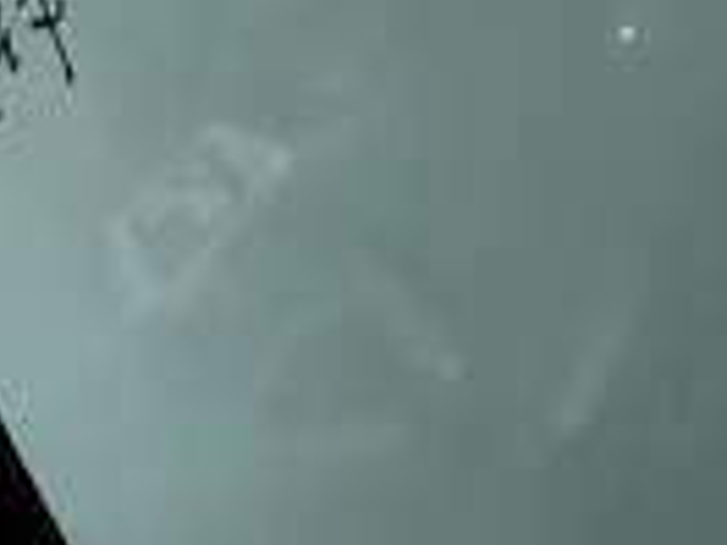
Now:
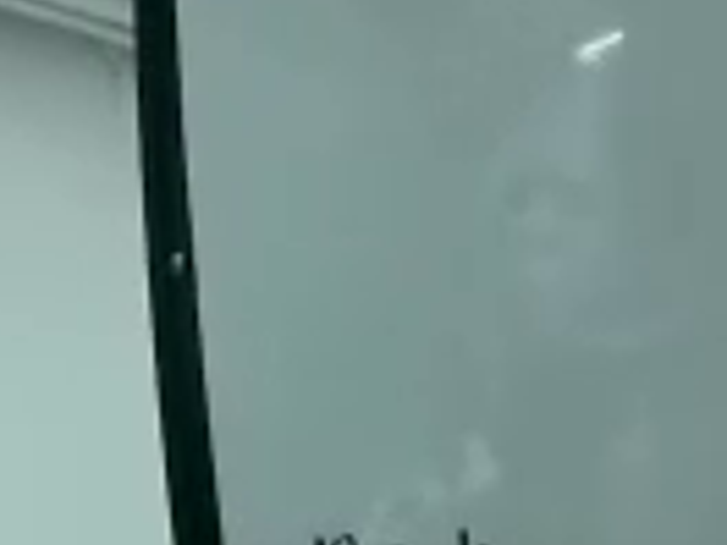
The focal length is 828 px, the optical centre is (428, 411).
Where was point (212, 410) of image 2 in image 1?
out of view
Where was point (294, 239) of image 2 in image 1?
out of view
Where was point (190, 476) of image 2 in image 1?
out of view
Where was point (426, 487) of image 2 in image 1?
out of view
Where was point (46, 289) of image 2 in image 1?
out of view
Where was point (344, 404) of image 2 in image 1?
out of view
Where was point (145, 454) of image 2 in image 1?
out of view
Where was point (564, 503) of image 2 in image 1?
out of view
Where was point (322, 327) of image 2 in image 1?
out of view
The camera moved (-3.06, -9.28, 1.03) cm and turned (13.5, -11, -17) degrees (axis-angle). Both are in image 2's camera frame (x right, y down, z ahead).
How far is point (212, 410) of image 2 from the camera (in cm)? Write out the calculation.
In image 1: out of view, so can't triangulate
Estimated depth ≈ 21.1 cm
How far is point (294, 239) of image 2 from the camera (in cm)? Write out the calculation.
In image 1: out of view, so can't triangulate
Estimated depth ≈ 19.0 cm
